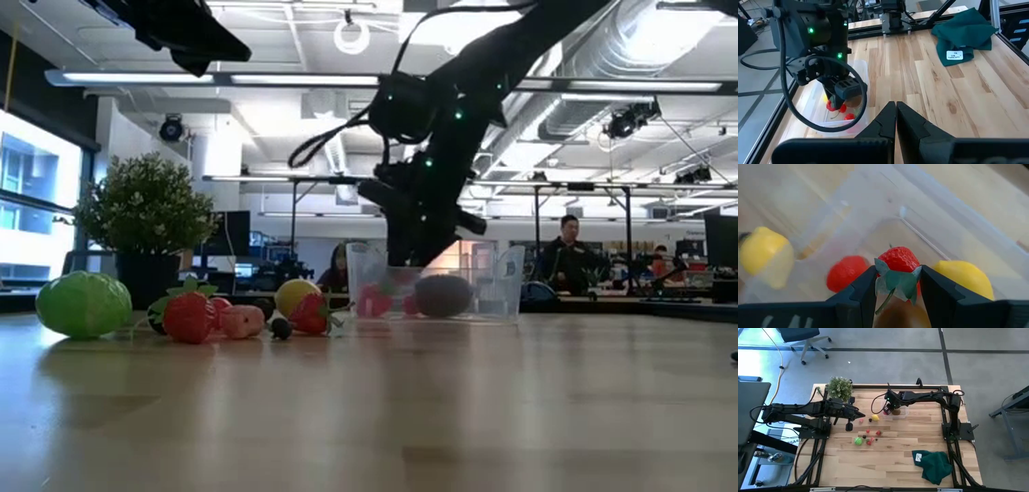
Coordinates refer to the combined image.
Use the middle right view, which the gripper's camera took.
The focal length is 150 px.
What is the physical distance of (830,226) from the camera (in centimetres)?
17.3

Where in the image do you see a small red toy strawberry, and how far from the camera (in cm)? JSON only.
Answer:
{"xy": [898, 260], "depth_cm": 9.7}

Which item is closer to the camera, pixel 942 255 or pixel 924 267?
pixel 924 267

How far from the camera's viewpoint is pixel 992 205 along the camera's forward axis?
0.171 meters

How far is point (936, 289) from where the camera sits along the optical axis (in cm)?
7.7

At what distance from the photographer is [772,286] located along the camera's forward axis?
14.6 centimetres

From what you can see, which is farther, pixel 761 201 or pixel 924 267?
pixel 761 201

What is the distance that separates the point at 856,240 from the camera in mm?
171

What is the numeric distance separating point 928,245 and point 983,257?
6.3 cm

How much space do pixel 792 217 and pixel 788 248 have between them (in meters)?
0.041

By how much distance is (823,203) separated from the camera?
0.579 feet

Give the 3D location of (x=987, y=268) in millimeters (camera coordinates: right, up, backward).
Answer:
(114, -25, -164)

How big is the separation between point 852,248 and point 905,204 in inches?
3.12

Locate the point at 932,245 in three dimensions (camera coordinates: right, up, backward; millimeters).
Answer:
(52, 0, -168)

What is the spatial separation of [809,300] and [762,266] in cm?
5.9

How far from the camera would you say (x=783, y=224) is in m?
0.176

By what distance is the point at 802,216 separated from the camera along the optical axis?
6.93 inches

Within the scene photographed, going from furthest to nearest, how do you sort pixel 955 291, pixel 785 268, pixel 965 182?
1. pixel 965 182
2. pixel 785 268
3. pixel 955 291
